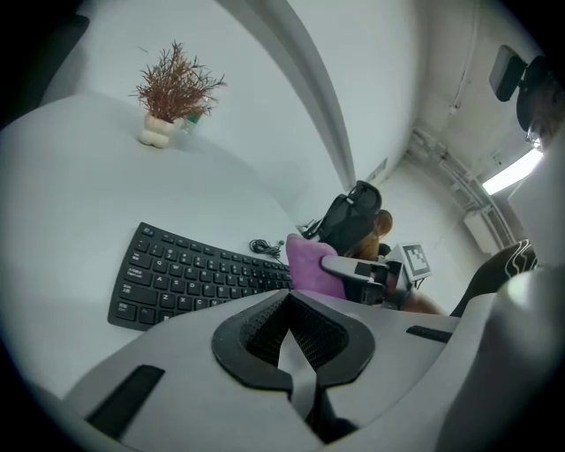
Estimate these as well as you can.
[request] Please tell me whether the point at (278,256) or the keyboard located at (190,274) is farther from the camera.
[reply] point at (278,256)
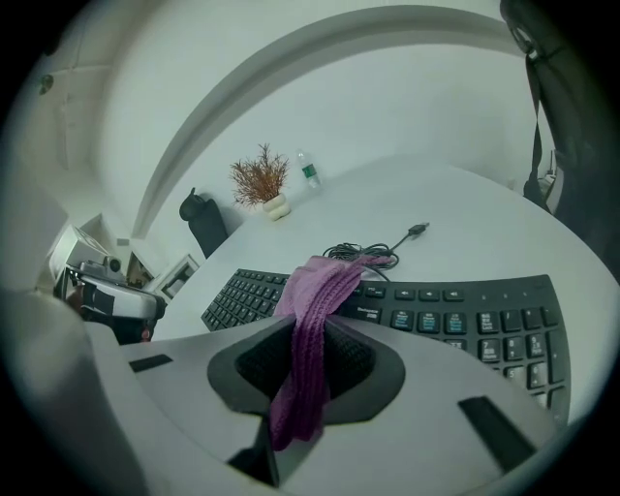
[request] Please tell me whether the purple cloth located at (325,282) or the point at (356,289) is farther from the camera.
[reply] point at (356,289)
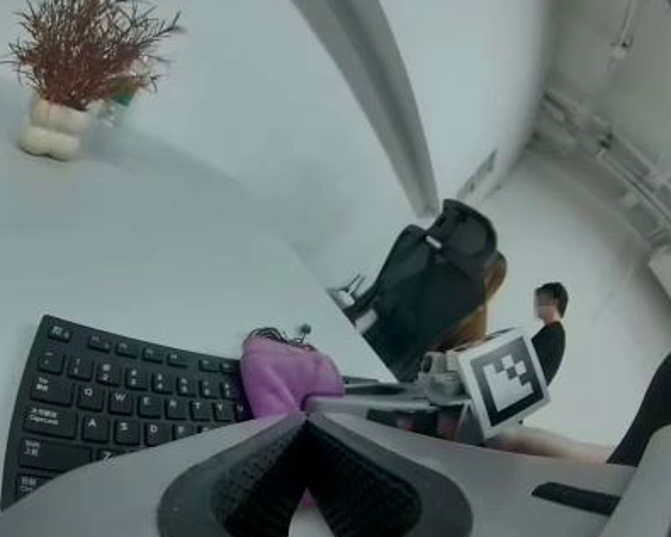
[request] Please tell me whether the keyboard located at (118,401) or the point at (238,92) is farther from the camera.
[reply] point at (238,92)
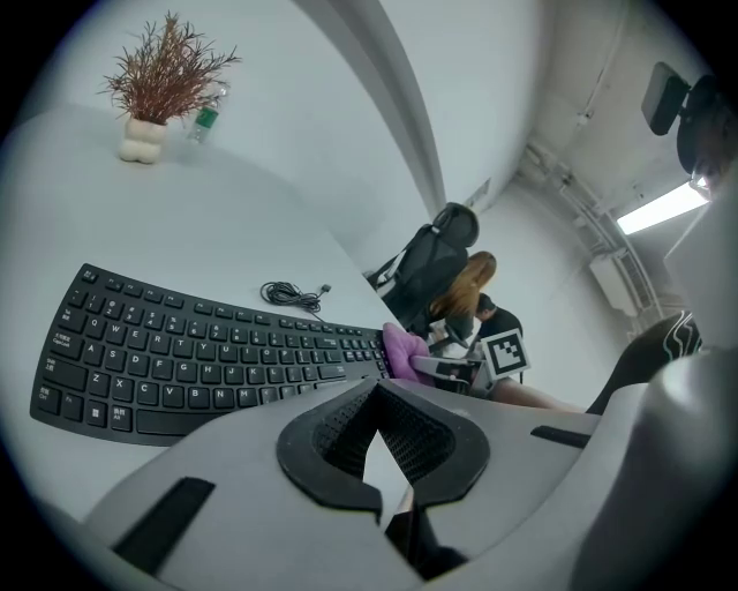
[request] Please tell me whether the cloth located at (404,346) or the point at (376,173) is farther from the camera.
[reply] point at (376,173)
